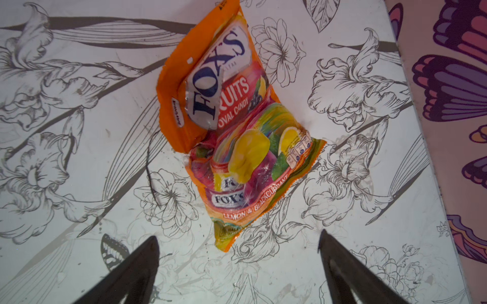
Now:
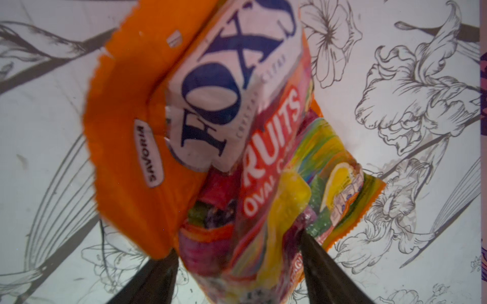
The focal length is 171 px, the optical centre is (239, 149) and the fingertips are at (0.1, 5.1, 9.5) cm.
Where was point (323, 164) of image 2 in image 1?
[277, 126]
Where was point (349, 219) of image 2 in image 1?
[306, 168]
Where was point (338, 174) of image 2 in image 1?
[289, 133]
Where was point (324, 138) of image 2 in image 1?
[278, 113]
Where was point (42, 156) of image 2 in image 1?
[118, 130]
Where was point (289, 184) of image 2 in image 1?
[254, 136]
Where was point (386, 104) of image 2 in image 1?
[330, 96]
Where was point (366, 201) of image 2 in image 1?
[315, 155]
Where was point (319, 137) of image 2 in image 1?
[275, 112]
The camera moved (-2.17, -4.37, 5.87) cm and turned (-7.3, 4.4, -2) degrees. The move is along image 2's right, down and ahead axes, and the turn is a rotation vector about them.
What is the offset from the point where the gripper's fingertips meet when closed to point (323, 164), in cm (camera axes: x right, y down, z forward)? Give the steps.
Same point in image 1: (277, 126)
Lens distortion: small, but non-square pixels can throw off triangulation
Depth by eye ≈ 9.0 cm
Right of the camera = (x − centre x) × depth / focal length = (323 − 239) × 9.0 / 171 = 4.4 cm
Down from the camera = (y − centre y) × depth / focal length = (164 − 149) × 9.0 / 171 = 0.8 cm
From the fingertips = (right, down, depth) − fingertips = (4.4, 0.8, 9.0) − (0.1, 5.1, 9.5) = (4.3, -4.3, -0.5) cm
Between the fingers? no
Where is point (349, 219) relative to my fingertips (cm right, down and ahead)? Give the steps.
Same point in image 1: (306, 168)
Lens distortion: small
Without the rotation = (306, 168) rotated by (7.3, -4.4, 2) degrees = (291, 148)
Shift in y = 148 − 219 = -71 px
Pixels from centre = 148 − 149 = -1 px
Depth = (focal length × move down − pixels from centre × move ahead) / shift = (171 × (-4.37) − (-1) × 5.87) / (-71) = (-747.27 − (-5.87)) / (-71) = -741.4 / (-71) = 10.4 cm
Right of the camera ≈ 6.7 cm
Down from the camera ≈ 4.0 cm
From the fingertips = (right, down, depth) − fingertips = (6.7, 4.0, 10.4) − (0.1, 5.1, 9.5) = (6.6, -1.1, 0.9) cm
Between the fingers? no
